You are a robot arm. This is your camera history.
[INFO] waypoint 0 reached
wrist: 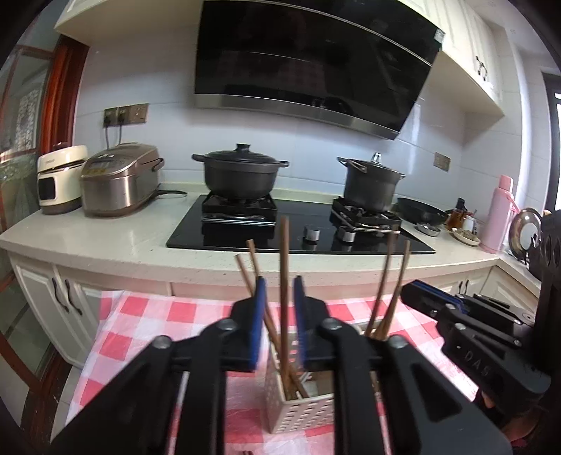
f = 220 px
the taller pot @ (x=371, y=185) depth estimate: 0.657 m
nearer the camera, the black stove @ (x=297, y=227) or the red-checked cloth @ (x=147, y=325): the red-checked cloth
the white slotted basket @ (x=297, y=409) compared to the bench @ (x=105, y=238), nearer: the white slotted basket
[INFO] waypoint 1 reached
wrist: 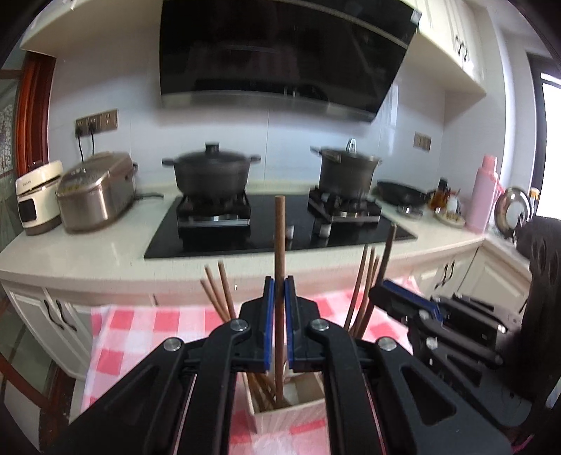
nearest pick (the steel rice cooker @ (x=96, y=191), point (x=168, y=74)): the steel rice cooker @ (x=96, y=191)
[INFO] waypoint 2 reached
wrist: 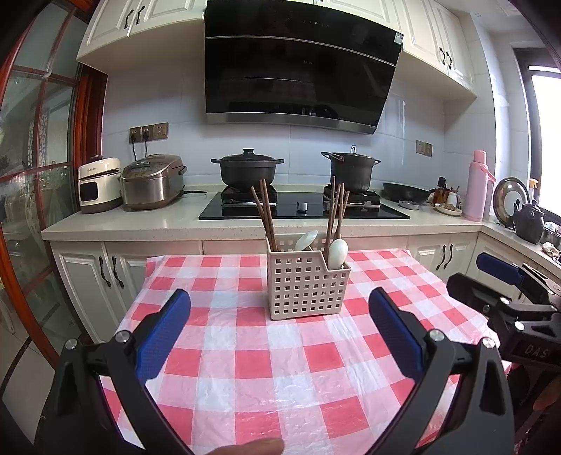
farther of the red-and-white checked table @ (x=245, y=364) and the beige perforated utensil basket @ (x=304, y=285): the beige perforated utensil basket
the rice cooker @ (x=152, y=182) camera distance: 0.730 m
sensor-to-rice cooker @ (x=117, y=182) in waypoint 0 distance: 0.493 m
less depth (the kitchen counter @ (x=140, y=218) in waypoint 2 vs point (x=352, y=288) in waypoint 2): point (x=352, y=288) in waypoint 2
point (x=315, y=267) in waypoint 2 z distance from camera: 0.356 m
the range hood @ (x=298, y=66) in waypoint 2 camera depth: 0.766 m
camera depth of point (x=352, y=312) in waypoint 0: 0.455 m
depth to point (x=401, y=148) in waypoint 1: 1.062 m
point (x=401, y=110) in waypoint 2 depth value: 1.113 m
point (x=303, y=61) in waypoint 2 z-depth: 0.746 m
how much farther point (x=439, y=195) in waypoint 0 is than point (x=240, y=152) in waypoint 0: 0.546 m
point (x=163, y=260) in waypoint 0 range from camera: 0.384 m
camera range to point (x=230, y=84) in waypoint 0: 0.643 m
